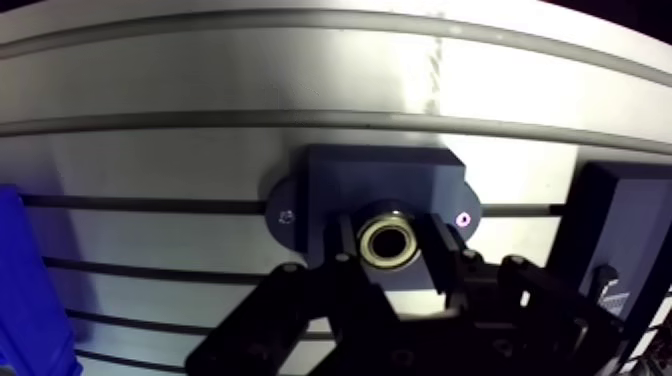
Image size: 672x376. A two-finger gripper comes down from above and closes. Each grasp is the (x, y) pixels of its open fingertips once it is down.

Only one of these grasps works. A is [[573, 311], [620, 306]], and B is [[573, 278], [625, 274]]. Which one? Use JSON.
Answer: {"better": "B", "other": "misses"}

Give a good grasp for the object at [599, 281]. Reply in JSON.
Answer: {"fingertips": [[572, 281], [625, 273]]}

